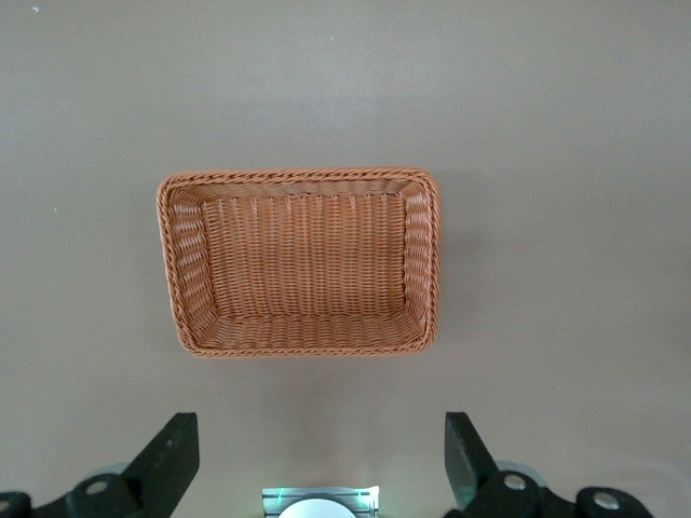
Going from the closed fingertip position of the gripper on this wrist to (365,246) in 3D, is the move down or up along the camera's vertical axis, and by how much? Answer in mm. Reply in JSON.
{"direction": "up", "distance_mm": 86}

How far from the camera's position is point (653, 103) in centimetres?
52.7

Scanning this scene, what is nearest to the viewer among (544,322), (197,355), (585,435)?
(197,355)

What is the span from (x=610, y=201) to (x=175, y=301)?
59.2 centimetres

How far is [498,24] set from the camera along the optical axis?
1.655 ft

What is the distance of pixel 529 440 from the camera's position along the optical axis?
0.66 meters

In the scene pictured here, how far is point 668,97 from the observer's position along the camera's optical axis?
0.53 meters

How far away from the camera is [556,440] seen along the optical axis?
65.5 centimetres

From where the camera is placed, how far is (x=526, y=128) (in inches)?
21.08

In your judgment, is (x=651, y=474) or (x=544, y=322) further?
(x=651, y=474)

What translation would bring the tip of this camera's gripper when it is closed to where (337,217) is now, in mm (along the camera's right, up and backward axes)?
(-5, 125, -403)

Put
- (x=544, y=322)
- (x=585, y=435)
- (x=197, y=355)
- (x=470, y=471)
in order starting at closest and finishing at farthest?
(x=470, y=471) < (x=197, y=355) < (x=544, y=322) < (x=585, y=435)

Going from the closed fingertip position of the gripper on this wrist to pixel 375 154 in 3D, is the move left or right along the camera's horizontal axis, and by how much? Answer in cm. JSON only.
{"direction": "right", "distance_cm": 4.5}

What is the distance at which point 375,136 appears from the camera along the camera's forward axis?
54.0 centimetres

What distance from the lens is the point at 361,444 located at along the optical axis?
65.9 cm

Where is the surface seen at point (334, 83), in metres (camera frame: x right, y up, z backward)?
(-0.018, 0.226, -0.523)

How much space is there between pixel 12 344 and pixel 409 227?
0.61 m

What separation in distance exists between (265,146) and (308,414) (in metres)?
0.40

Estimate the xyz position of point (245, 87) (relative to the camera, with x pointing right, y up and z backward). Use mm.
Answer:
(-130, 222, -526)

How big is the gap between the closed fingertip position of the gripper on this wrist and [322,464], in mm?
569

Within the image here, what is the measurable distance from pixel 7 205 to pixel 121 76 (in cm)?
24.1

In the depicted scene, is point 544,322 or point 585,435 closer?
point 544,322

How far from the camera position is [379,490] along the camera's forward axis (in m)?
0.68

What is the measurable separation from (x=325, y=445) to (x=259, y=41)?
584 mm

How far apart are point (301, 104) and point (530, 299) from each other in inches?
16.26

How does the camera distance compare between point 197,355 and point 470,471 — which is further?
point 197,355

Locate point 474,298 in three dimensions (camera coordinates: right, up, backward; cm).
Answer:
(17.9, -4.9, -59.5)
